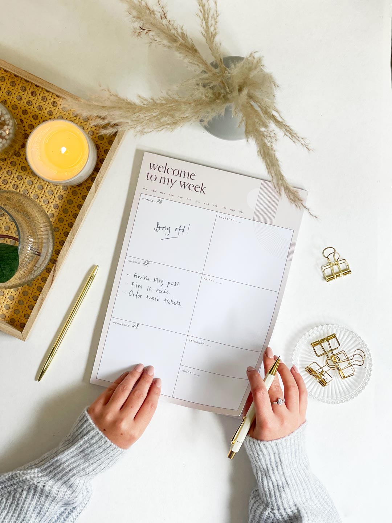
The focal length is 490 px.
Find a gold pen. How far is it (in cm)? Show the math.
Pixel: (68, 321)
Opposite edges: (38, 380), (97, 265)
Size in pixels = sqrt((97 - 38)**2 + (380 - 265)**2) = 129 px
Physical size ~ 15.2 cm
Distance from the camera = focal length * physical size / size in pixels = 490 * 15.2 / 129 = 57.7 cm
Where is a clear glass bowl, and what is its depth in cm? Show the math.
Pixel: (337, 382)
Opposite edges: (311, 330), (353, 397)
Size in pixels = sqrt((353 - 311)**2 + (397 - 330)**2) = 79 px
Physical size ~ 9.4 cm
Distance from the camera = focal length * physical size / size in pixels = 490 * 9.4 / 79 = 58.3 cm
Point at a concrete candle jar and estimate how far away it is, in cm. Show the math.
Pixel: (61, 153)
Opposite edges: (28, 136), (93, 169)
Size in pixels = sqrt((93 - 28)**2 + (169 - 136)**2) = 73 px
Physical size ~ 7.8 cm
Distance from the camera = focal length * physical size / size in pixels = 490 * 7.8 / 73 = 52.4 cm
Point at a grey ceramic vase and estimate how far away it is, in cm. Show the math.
Pixel: (227, 119)
Opposite edges: (224, 139), (229, 56)
Size in pixels = sqrt((229 - 224)**2 + (139 - 56)**2) = 83 px
Physical size ~ 8.7 cm
Distance from the camera = focal length * physical size / size in pixels = 490 * 8.7 / 83 = 51.4 cm
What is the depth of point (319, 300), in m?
0.586
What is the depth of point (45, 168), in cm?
53.5
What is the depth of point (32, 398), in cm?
58.9
